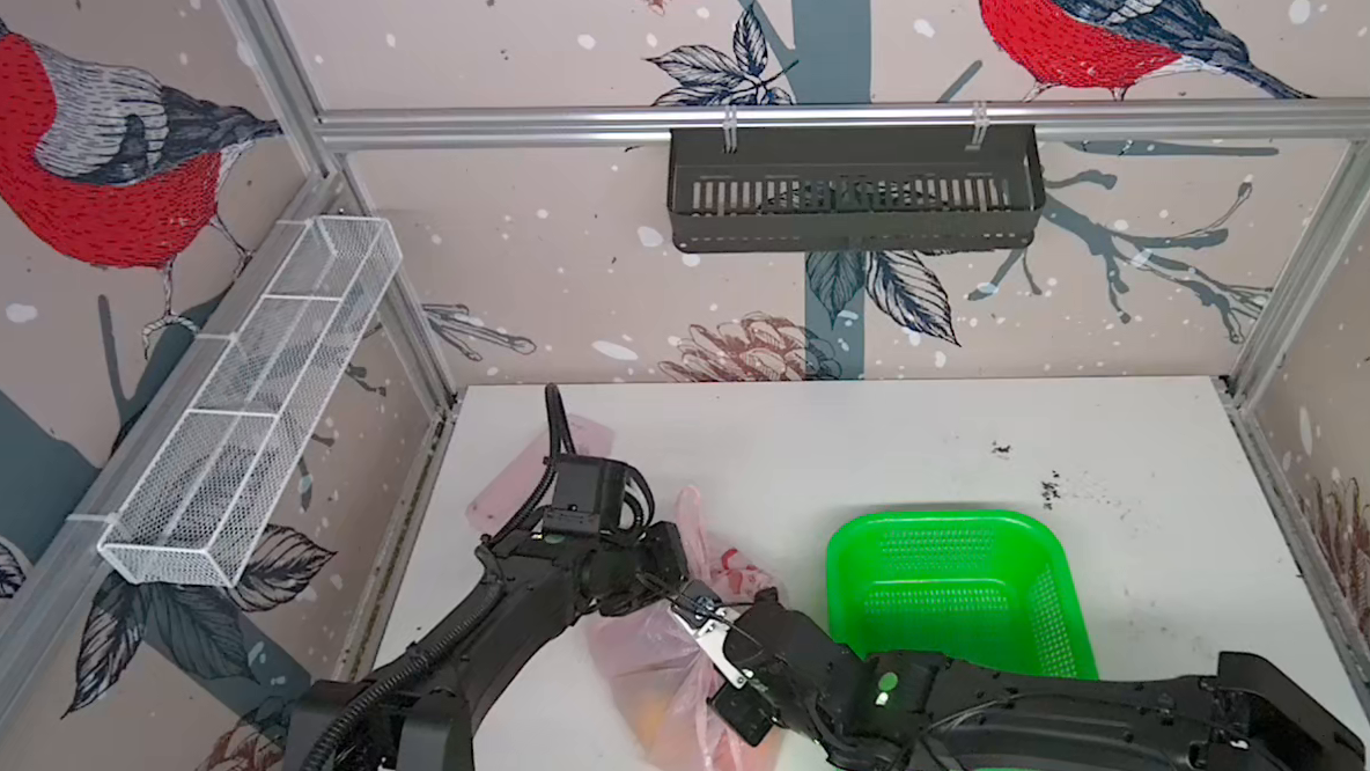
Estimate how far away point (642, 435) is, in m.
1.214
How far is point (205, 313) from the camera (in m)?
0.816
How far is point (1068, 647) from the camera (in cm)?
87.9
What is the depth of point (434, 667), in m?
0.503
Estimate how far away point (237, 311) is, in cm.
81.9
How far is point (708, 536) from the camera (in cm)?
107.9
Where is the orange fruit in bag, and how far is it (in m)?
(649, 724), 0.859 m
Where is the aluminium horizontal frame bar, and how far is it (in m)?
(716, 118), 0.940 m
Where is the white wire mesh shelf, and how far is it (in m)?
(197, 514), 0.714 m
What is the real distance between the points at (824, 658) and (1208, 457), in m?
0.803
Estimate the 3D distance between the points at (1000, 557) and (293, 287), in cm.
82.6
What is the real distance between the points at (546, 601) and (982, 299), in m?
0.803
